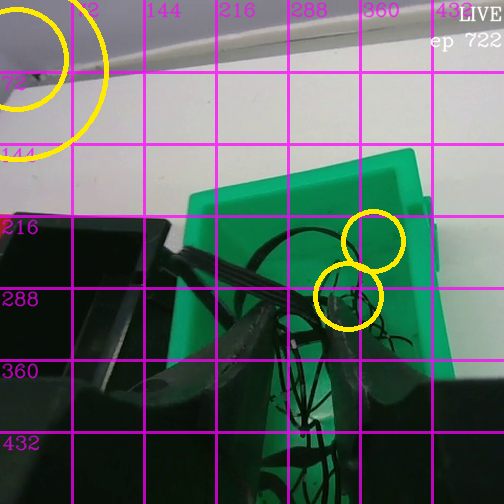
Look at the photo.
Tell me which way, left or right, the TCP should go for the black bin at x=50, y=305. Left.
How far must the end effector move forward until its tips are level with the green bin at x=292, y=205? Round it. ~3 inches.
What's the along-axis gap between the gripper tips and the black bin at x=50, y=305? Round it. ~3 inches.
